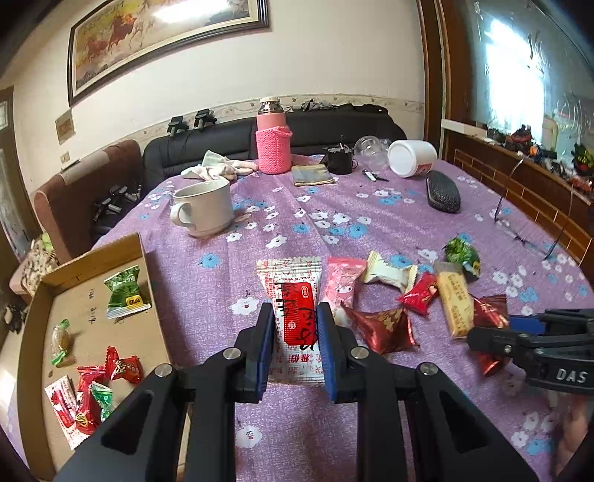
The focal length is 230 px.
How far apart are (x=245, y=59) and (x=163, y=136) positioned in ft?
2.73

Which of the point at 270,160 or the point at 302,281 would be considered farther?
the point at 270,160

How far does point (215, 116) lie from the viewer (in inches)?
54.25

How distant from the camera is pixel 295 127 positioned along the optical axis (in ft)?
4.28

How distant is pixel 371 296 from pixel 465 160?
129.2 cm

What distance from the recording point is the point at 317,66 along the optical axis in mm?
1230

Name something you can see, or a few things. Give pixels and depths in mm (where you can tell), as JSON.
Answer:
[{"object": "purple tablecloth", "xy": [371, 222], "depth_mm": 310}, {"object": "red label", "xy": [294, 315], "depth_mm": 111}, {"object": "cardboard tray", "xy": [85, 318]}]

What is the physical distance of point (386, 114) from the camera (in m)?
1.32

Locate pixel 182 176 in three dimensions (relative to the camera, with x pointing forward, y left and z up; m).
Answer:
(0.553, 0.313, 0.201)

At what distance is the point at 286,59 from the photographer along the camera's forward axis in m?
1.18

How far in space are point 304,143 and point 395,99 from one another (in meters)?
0.88

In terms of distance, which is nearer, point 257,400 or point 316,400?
point 257,400

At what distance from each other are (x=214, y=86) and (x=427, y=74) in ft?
4.96

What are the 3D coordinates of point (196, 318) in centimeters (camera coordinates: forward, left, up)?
(19.8, 9.5, -6.6)

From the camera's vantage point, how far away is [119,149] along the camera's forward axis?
1.14 metres

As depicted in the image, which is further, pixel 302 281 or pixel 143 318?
pixel 143 318

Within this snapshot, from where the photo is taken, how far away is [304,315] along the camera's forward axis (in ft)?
0.37

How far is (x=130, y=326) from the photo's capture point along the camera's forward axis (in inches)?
7.11
